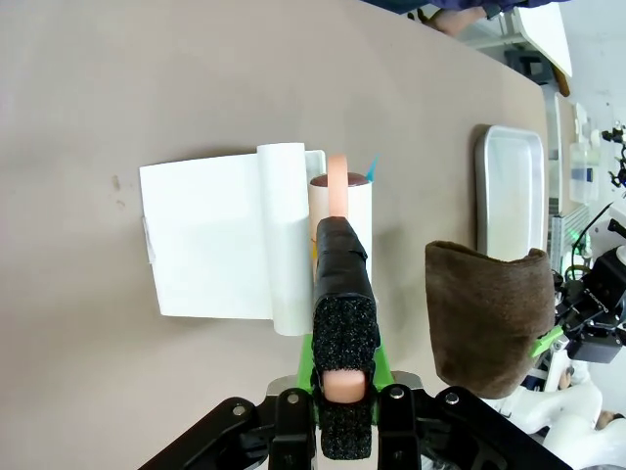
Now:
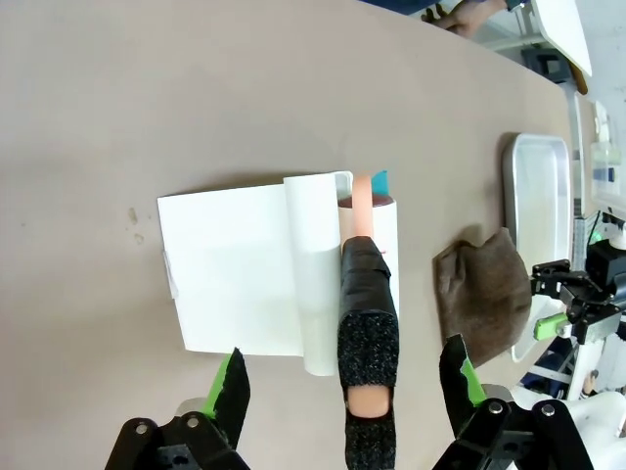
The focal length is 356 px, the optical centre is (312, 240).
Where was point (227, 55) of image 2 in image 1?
[210, 39]
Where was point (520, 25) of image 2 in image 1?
[502, 25]
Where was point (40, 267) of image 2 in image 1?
[26, 232]
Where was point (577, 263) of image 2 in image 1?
[554, 261]
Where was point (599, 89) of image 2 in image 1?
[581, 92]
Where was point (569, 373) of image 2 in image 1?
[545, 369]
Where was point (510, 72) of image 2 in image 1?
[486, 68]
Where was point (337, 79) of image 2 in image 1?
[314, 66]
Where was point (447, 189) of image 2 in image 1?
[418, 175]
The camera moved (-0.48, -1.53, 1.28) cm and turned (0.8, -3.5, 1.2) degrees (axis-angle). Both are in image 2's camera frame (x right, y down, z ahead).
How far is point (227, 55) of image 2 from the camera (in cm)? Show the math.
In image 1: (210, 39)
Lens distortion: too large to triangulate
Depth by eye: about 21.9 cm
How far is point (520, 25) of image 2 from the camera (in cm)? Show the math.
In image 1: (502, 25)
Lens distortion: too large to triangulate
Depth by eye: about 83.9 cm
